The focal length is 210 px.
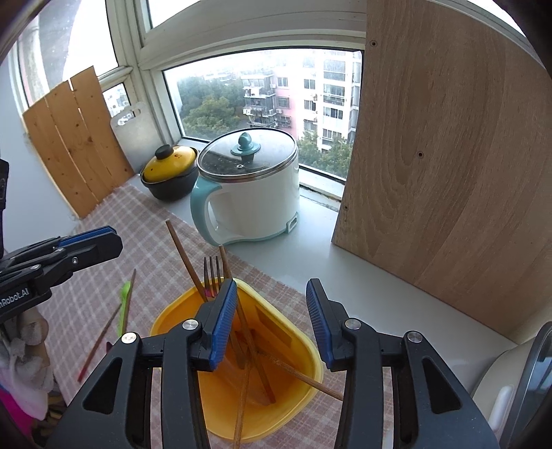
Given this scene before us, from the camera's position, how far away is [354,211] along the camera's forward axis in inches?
12.22

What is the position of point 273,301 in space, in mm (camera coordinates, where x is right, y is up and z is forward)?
(2, -110, 315)

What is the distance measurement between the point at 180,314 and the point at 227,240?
19.6 cm

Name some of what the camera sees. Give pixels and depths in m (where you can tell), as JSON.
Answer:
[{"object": "fork", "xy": [211, 273]}, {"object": "checked cloth", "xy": [166, 249], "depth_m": 0.401}]

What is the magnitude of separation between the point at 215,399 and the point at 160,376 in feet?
0.353

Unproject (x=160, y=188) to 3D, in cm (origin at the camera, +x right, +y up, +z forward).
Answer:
(-26.6, 9.9, 44.9)

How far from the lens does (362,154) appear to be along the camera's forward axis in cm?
25.2

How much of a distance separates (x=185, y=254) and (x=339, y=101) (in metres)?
0.362

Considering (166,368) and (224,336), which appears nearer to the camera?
(166,368)

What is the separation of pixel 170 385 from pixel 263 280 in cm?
29.7

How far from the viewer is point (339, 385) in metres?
0.221

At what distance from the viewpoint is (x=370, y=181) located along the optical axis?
0.266 m

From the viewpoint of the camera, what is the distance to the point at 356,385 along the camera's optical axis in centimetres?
4.7

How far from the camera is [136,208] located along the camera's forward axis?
0.501 meters

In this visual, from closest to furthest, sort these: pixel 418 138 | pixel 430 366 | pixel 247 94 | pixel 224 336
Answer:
1. pixel 430 366
2. pixel 224 336
3. pixel 418 138
4. pixel 247 94

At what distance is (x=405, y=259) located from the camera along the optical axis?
0.948 ft

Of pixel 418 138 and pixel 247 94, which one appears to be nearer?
pixel 418 138

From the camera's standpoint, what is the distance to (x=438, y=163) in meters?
0.187
